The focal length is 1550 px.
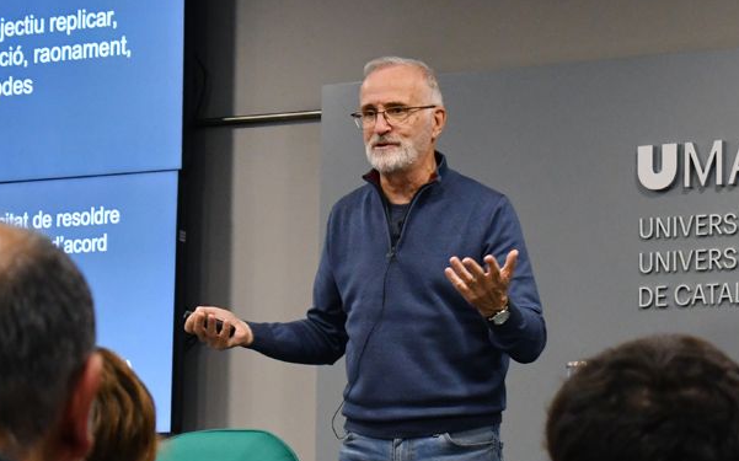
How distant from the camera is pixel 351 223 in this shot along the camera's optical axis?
4.46 metres

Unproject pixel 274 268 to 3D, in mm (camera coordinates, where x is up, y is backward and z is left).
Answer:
(-149, -6047, 365)

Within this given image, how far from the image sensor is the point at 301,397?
19.5 ft

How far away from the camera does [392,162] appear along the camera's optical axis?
4.34 meters

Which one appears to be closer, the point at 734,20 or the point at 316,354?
the point at 316,354

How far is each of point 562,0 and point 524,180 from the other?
71cm

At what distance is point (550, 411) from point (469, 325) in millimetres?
2614

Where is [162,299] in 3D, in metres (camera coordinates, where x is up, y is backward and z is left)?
(-0.26, -5.95, 0.78)

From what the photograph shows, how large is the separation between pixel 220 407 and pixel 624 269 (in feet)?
5.55

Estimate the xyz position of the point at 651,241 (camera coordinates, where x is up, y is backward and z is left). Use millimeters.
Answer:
(-37, -5390, -987)

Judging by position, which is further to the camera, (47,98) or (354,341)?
(47,98)

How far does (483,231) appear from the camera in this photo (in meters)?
4.23

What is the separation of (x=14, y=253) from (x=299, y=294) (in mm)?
4610

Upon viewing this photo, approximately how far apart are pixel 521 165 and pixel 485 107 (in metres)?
0.27

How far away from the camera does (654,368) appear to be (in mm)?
1488

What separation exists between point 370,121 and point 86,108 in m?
2.12

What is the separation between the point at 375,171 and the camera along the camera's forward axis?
14.6 ft

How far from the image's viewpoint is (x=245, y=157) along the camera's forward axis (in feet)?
20.2

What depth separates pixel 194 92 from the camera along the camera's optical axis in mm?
6222

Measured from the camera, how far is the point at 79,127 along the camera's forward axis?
6.20 metres

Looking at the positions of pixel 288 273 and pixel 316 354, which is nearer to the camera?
pixel 316 354
